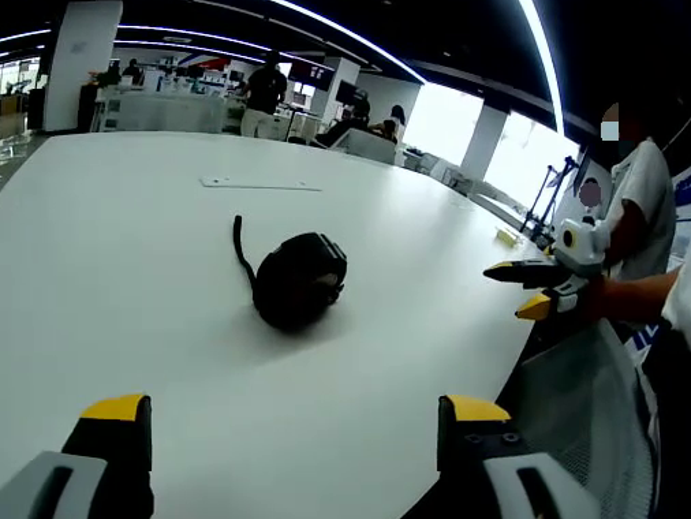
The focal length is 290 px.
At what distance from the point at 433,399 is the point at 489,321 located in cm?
24.5

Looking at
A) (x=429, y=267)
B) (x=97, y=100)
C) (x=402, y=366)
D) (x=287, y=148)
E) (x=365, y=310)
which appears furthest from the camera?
(x=97, y=100)

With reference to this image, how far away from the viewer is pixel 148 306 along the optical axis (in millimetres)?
221

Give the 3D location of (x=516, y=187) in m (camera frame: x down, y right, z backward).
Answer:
(-1.419, 3.434, -4.841)

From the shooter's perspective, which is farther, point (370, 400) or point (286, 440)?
point (370, 400)

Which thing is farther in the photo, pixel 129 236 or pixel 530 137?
pixel 530 137

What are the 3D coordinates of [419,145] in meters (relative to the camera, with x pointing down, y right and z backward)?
(-2.638, 1.788, -6.184)

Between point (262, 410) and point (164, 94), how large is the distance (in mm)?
1177

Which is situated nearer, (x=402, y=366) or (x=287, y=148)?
(x=402, y=366)

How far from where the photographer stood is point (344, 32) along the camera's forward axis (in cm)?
430.9

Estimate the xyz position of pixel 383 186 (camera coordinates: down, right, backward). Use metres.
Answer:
(-0.272, 0.144, -1.047)

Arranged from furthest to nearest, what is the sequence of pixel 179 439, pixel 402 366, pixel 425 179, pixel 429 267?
pixel 425 179 > pixel 429 267 > pixel 402 366 > pixel 179 439

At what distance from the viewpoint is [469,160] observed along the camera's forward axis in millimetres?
5440

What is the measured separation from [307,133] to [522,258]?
3.63m

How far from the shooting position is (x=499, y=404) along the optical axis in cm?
28.1

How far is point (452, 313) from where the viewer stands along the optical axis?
418mm

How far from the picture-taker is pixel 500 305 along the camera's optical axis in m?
0.52

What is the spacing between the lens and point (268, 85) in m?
2.56

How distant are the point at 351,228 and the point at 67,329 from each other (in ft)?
1.60

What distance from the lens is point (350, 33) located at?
4.29 m

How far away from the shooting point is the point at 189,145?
0.75 metres

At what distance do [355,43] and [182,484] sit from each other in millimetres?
6889

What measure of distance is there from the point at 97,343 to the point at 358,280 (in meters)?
0.32
